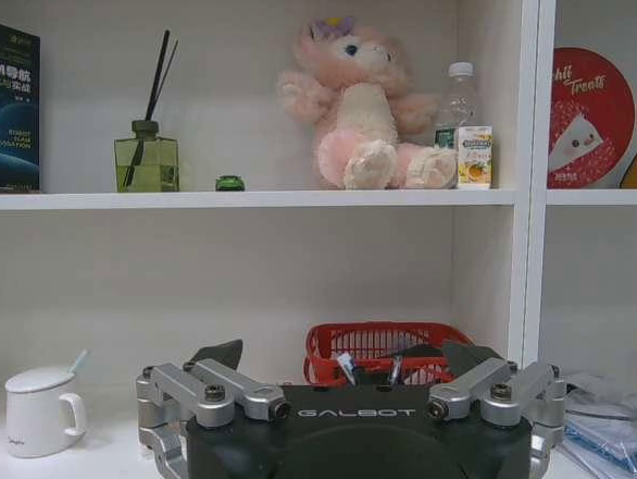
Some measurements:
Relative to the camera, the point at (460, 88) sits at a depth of 24.1 in.
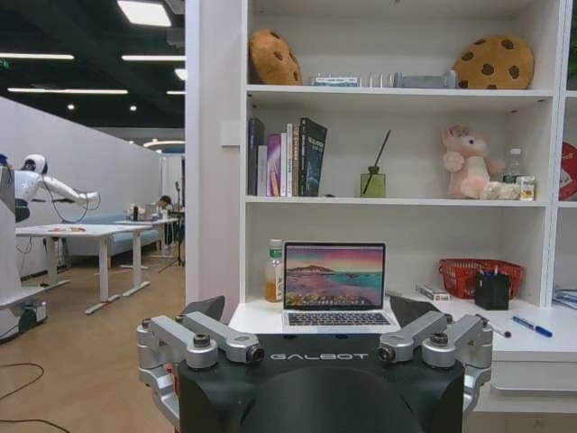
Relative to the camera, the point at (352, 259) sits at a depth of 41.2 in.
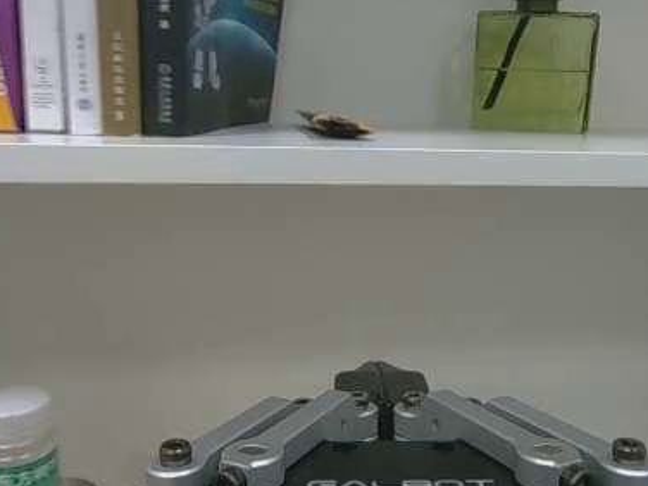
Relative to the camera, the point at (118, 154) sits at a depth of 12.3 in.
